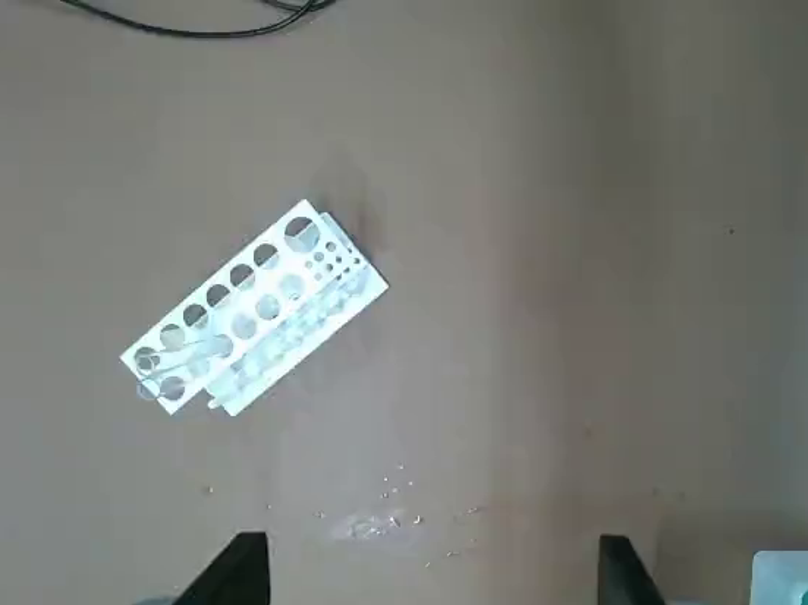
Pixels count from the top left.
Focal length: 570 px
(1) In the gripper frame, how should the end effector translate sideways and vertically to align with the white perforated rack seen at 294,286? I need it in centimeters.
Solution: 15.1 centimeters left / 7.1 centimeters up.
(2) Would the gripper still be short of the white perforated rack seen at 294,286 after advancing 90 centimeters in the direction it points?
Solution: No.
